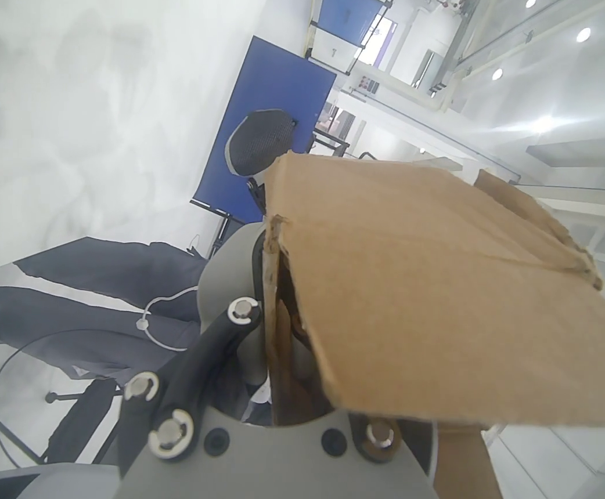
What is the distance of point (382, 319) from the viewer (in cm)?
7.5

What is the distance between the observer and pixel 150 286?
82.3 centimetres

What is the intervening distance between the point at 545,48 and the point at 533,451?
5.939 m

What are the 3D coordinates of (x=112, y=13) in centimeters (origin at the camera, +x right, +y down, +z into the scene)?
(-14.4, -18.1, 18.9)

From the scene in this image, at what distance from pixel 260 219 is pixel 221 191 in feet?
0.397

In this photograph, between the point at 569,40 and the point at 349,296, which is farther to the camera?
the point at 569,40

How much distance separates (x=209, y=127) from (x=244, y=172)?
38.5 centimetres

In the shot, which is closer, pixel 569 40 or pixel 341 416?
pixel 341 416

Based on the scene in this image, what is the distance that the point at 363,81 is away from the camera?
5212 millimetres

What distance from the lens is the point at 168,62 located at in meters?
0.294

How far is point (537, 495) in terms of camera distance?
138.80 inches

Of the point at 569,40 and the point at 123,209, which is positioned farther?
the point at 569,40

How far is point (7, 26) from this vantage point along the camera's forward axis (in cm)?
12.1

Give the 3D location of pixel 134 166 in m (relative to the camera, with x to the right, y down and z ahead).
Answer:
(-0.200, -0.099, 0.314)

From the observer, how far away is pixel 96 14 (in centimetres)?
17.5

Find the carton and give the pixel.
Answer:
(443, 303)

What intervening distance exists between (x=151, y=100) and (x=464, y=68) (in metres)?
6.558

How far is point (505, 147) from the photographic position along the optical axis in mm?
4979
